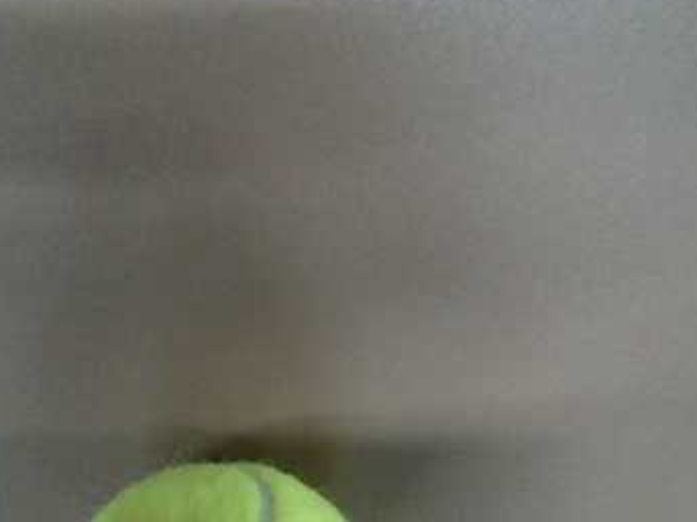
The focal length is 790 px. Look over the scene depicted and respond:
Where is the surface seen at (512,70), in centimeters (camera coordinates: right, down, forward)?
(3.1, -3.6, 15.2)

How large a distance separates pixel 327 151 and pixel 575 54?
0.050 metres

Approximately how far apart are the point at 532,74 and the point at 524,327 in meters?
0.052

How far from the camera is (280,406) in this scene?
0.566ft

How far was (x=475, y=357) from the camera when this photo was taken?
6.72 inches

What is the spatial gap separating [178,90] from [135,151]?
0.015m

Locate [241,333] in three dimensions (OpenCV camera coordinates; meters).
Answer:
(-0.023, 0.015, 0.166)

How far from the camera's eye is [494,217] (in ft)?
0.527

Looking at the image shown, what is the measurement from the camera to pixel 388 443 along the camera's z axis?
0.580ft

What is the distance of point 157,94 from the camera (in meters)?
0.149

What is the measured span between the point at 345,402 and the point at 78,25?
9.4 centimetres

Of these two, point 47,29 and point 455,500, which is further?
point 455,500

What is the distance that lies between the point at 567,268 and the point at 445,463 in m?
0.052

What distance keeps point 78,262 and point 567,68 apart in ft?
0.339

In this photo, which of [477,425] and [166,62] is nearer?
[166,62]

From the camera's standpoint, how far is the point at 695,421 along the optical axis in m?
0.178

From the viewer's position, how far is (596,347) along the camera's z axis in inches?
6.74

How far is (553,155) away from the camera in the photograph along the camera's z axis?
0.157 m

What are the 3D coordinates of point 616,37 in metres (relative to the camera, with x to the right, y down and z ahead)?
(0.050, -0.041, 0.151)

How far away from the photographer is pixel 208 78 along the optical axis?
0.489 feet

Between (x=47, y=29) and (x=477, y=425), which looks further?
(x=477, y=425)
